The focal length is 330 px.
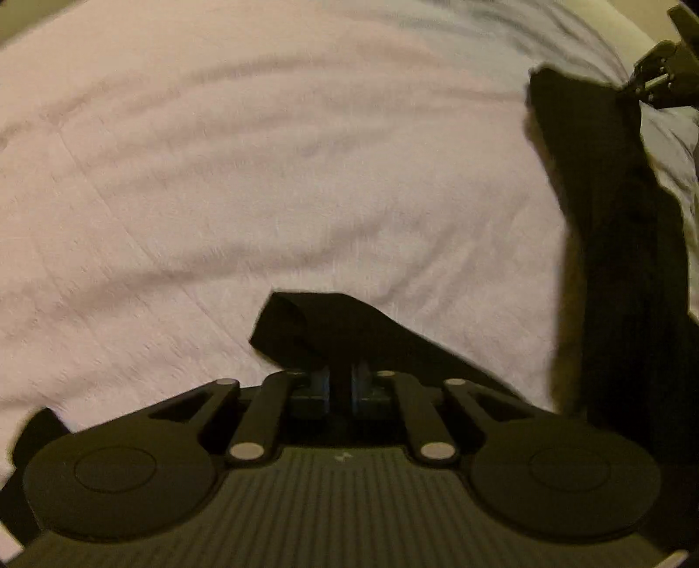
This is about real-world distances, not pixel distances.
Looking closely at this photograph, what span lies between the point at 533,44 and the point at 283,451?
0.714 meters

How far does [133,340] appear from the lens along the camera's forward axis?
0.152m

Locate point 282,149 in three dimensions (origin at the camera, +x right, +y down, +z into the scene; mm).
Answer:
(-46, -97, 212)

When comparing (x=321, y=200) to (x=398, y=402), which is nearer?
(x=398, y=402)

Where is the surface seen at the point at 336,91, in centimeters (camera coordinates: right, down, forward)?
(-0.9, -16.8, 24.4)

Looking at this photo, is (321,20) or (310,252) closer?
(310,252)

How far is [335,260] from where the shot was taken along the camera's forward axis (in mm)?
194

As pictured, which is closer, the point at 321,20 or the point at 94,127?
the point at 94,127

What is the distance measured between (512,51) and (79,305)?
24.53 inches

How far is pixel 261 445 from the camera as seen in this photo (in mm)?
62

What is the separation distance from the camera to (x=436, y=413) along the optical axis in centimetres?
7.5

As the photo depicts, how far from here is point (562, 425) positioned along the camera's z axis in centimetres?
6.1

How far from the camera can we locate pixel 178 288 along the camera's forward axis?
0.553 feet

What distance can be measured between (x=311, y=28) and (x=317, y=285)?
1.010ft

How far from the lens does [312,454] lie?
6.2 cm

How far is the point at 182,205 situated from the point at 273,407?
6.29 inches

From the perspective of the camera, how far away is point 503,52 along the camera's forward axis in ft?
1.169

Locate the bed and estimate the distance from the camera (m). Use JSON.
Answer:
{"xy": [262, 175], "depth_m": 0.202}
